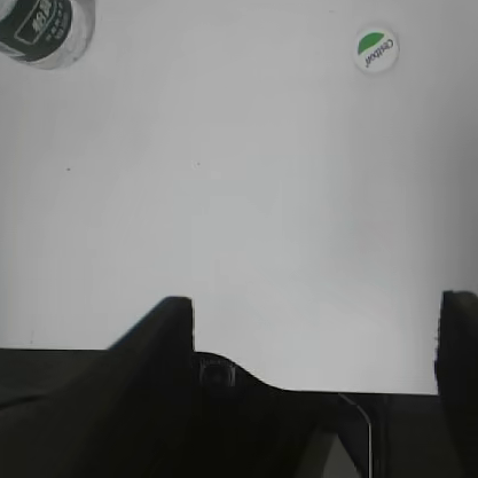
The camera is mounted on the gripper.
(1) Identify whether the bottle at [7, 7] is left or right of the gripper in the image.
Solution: Left
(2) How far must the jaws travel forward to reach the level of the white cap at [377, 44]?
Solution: Approximately 0.300 m
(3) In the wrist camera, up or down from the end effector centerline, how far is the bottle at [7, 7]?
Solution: 0.048 m up
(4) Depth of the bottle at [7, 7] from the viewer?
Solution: Approximately 0.333 m
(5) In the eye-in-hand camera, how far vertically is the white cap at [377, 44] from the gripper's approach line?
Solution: 0.022 m up
